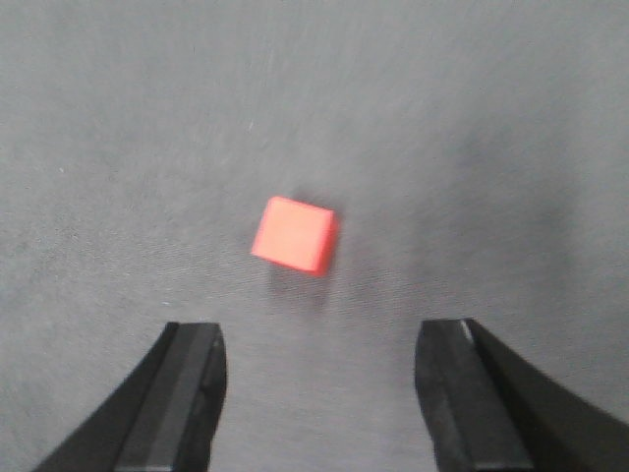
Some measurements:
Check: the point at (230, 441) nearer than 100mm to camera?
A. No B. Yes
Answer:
A
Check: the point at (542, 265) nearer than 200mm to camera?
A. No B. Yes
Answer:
A
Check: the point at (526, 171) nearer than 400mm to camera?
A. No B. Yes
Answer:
B
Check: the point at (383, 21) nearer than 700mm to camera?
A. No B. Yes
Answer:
B
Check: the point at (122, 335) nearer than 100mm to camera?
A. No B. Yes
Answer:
A
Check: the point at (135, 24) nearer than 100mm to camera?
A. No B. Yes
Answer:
A
